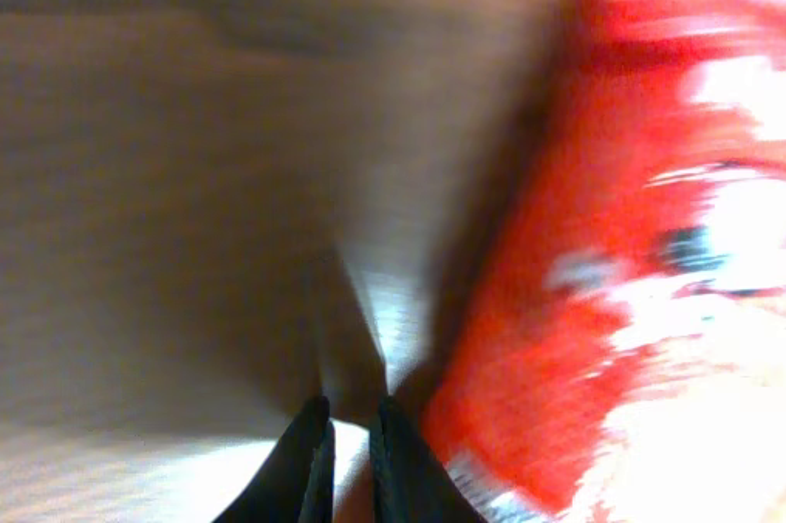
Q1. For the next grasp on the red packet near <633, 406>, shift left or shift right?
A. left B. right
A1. B. right

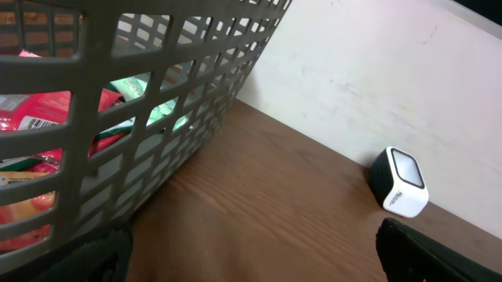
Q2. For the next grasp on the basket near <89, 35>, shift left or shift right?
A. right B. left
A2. B. left

